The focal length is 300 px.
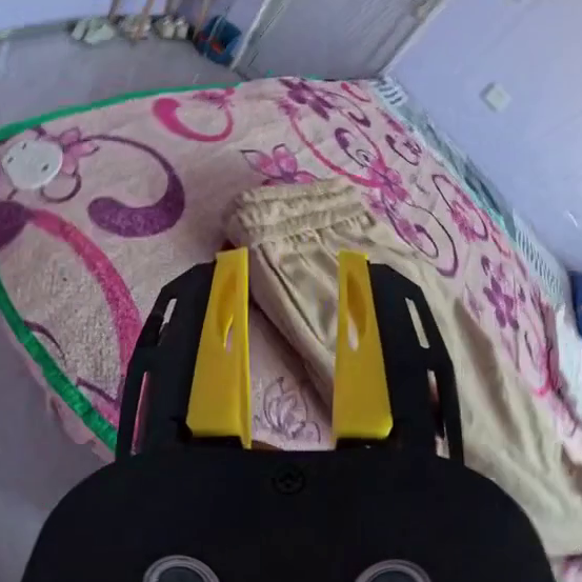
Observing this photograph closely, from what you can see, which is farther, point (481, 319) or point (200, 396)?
point (481, 319)

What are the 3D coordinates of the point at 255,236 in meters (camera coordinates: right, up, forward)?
(-0.036, 0.055, 0.293)

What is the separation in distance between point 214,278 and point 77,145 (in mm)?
350

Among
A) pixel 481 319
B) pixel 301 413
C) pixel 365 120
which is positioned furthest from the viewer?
pixel 365 120

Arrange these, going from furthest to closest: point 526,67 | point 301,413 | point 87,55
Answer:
point 87,55 > point 526,67 > point 301,413

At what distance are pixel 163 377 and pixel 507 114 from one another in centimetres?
197.2

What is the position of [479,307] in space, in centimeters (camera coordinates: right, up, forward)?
(46.1, -5.3, 64.2)

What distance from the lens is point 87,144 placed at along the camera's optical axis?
294 millimetres

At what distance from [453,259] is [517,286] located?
400 millimetres

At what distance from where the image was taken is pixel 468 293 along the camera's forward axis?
644mm

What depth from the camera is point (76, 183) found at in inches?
10.68

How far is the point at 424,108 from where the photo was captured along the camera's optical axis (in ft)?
4.700

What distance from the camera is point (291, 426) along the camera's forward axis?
0.293 metres

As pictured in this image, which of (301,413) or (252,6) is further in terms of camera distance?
(252,6)

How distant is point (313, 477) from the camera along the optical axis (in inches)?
2.04

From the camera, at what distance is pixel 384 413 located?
6.7 cm

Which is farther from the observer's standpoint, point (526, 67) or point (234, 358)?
point (526, 67)

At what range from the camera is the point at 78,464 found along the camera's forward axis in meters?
0.208

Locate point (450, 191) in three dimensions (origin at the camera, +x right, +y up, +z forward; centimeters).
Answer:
(57.3, 34.3, 91.9)

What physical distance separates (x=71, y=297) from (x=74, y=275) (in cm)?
2.2

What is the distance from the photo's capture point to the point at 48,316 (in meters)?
0.229

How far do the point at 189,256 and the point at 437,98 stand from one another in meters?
1.805

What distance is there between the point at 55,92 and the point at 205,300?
187.8 cm
